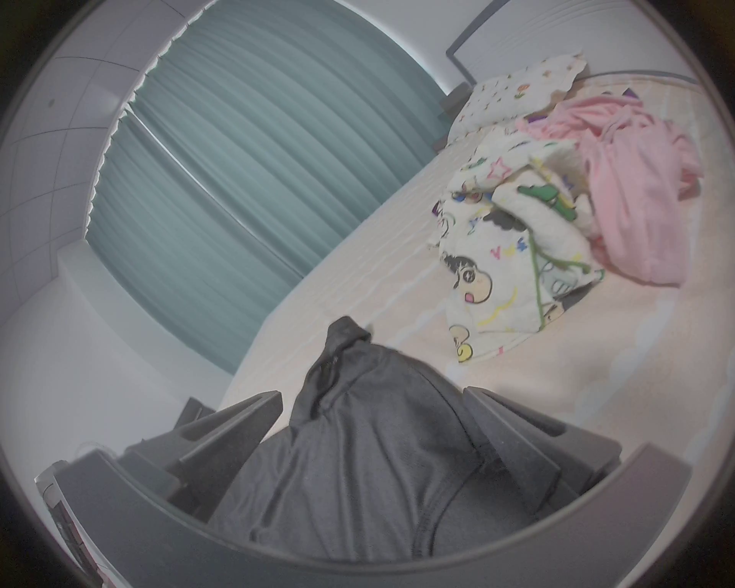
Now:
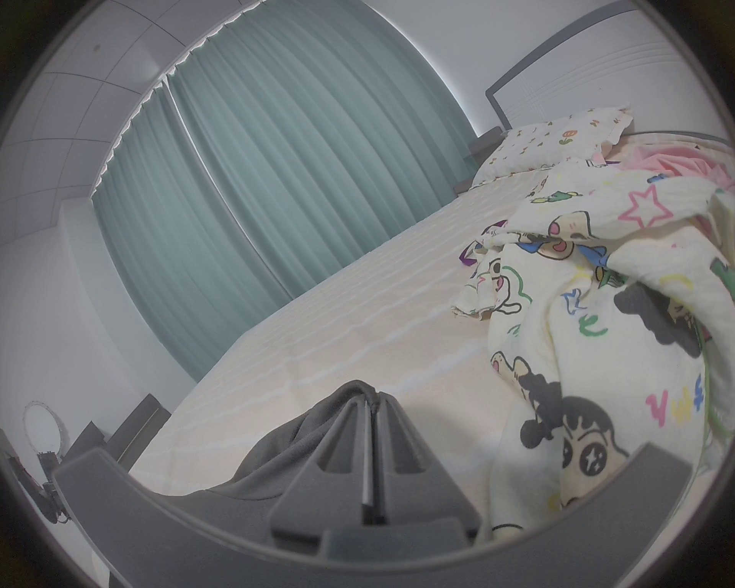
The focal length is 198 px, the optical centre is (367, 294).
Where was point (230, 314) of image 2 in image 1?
[248, 305]
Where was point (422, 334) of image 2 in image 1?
[410, 264]
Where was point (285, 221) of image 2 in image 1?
[282, 209]
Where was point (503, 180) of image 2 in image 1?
[472, 136]
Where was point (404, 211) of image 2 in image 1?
[389, 177]
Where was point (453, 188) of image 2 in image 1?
[432, 146]
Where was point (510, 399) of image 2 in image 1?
[454, 278]
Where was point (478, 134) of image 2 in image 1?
[446, 93]
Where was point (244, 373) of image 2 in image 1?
[285, 337]
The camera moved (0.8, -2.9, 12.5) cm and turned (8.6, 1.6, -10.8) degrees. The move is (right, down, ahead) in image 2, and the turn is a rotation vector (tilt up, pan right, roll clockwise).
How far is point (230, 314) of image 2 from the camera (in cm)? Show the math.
Same point in image 1: (248, 305)
Lens distortion: too large to triangulate
Depth by eye ≈ 142.1 cm
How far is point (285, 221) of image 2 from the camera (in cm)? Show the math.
Same point in image 1: (282, 209)
Lens distortion: too large to triangulate
Depth by eye ≈ 119.9 cm
